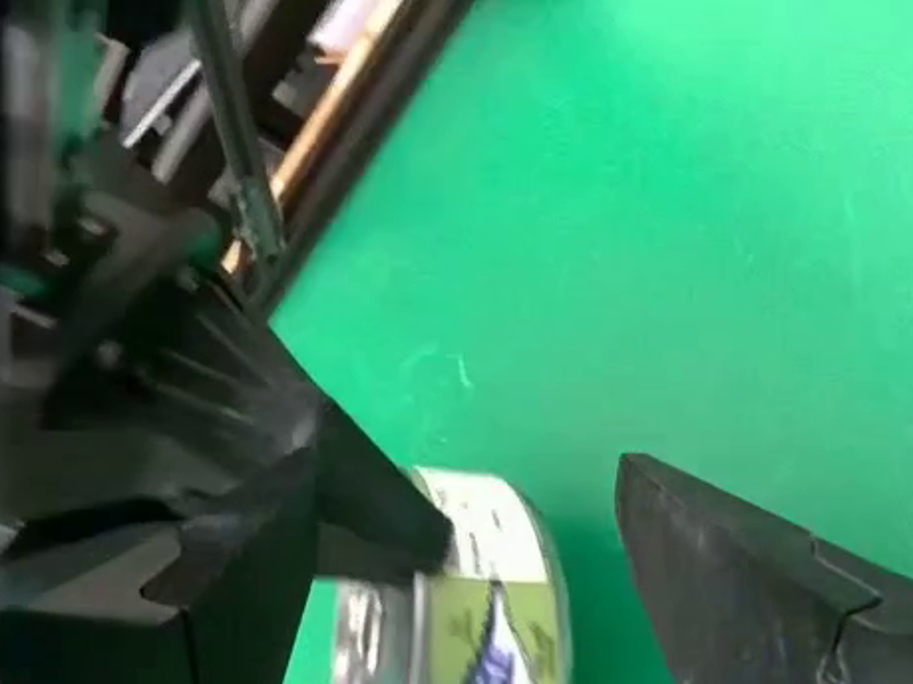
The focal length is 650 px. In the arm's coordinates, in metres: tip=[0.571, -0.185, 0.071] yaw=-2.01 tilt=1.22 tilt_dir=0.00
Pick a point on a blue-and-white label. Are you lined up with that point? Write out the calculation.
Blue-and-white label: pixel (460, 617)
Going straight down, the gripper lands at: (703, 575)
Offset right in the picture ≈ -0.017 m
Offset up in the picture ≈ -0.017 m
Picture right, in the arm's axes = (cos(yaw), sin(yaw)) = (cos(-2.01), sin(-2.01)) = (-0.425, -0.905)
Picture up, in the arm's axes = (-sin(yaw), cos(yaw)) = (0.905, -0.425)
Move = offset right × picture right + offset up × picture up = -0.017 × (-0.425, -0.905) + (-0.017) × (0.905, -0.425) = (-0.008, 0.023) m
Goal = tip + move = (0.571, -0.185) + (-0.008, 0.023) = (0.563, -0.162) m
Distance to move = √((-0.008)² + 0.023²) = 0.024 m
Lined up (within 0.02 m)? 0.024 ≥ 0.02, so no
